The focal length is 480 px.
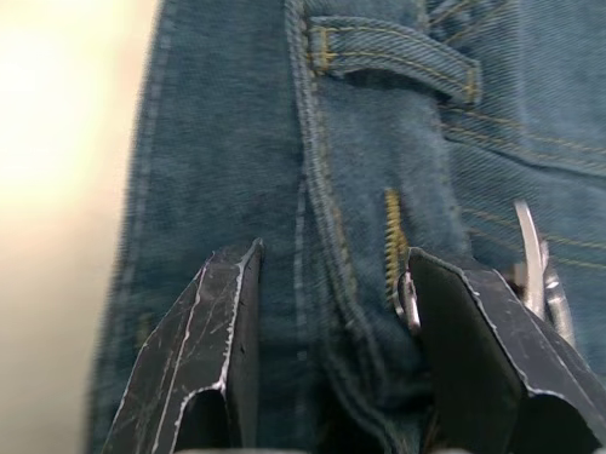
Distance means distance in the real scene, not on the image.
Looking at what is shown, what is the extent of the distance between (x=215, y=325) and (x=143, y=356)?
0.40 inches

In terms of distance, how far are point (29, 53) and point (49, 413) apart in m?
0.073

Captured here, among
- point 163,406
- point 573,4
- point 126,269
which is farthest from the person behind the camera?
point 573,4

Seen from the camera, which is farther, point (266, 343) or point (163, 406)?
point (266, 343)

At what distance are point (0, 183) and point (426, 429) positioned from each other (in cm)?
9.6

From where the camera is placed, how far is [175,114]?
102 mm

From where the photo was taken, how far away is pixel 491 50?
123 millimetres

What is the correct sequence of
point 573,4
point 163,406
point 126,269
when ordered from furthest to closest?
point 573,4 → point 126,269 → point 163,406

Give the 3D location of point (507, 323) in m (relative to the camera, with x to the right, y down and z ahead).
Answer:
(0.029, 0.014, 0.067)

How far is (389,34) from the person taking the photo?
108 millimetres

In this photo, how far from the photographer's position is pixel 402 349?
9.3 cm

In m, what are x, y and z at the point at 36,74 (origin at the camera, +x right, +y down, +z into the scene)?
(-0.057, -0.032, 0.099)

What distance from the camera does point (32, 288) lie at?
0.092m

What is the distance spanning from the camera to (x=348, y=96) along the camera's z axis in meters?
0.105

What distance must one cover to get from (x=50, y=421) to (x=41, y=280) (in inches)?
1.03

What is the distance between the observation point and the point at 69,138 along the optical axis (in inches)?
3.95

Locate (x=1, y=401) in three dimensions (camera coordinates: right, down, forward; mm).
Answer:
(-54, 31, 86)

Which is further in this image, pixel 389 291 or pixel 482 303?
pixel 389 291

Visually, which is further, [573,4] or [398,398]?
[573,4]

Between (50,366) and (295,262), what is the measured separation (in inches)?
1.97

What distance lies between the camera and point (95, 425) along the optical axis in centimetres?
9.1

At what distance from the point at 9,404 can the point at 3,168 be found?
0.146 ft

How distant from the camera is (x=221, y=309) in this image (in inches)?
2.75
